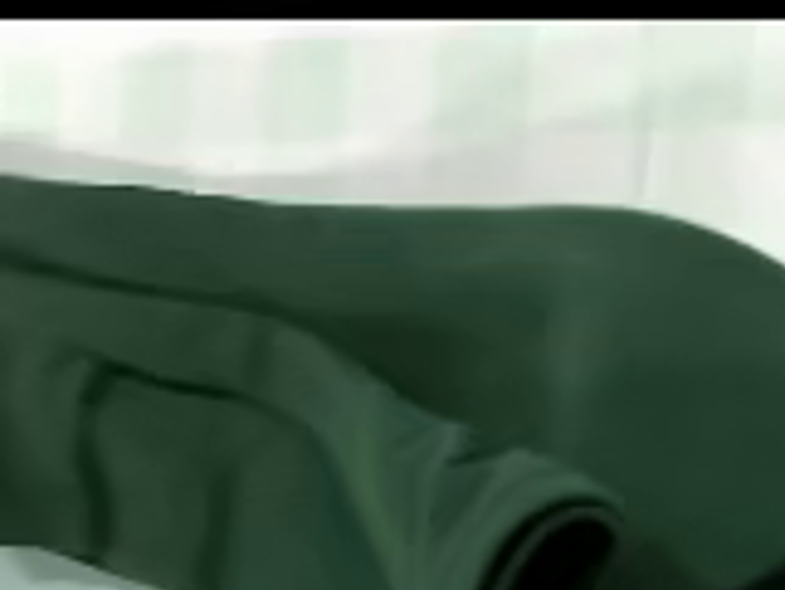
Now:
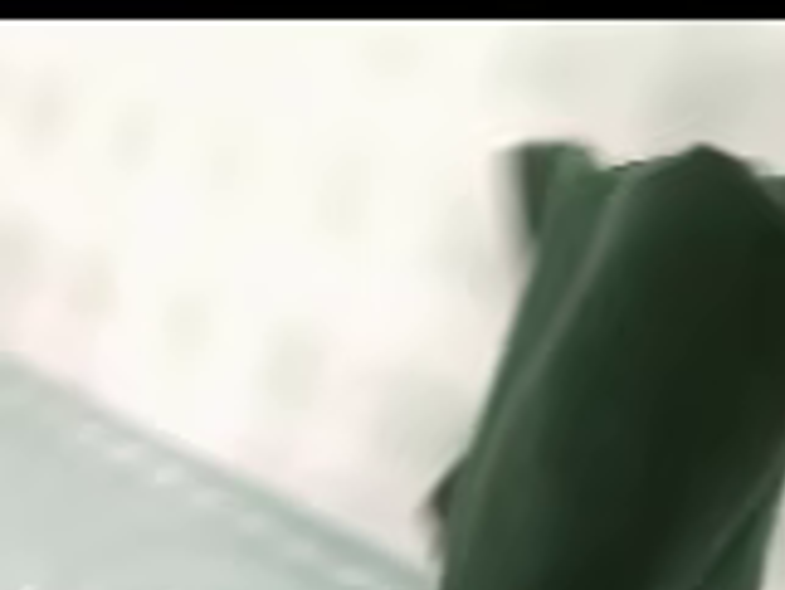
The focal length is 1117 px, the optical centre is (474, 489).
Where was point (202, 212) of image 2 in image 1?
out of view
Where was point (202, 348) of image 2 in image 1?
out of view
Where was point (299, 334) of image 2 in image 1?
out of view
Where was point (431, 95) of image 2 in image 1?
out of view
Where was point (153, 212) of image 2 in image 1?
out of view
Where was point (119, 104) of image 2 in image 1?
out of view
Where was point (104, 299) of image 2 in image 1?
out of view
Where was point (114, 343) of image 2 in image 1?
out of view
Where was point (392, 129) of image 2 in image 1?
out of view
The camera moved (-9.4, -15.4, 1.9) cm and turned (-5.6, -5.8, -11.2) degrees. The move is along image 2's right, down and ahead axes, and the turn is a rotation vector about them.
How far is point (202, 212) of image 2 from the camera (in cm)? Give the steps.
Match in image 1: out of view, so can't triangulate
Depth by eye: about 59.9 cm
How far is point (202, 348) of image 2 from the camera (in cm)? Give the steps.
Match in image 1: out of view, so can't triangulate
Depth by eye: about 60.5 cm
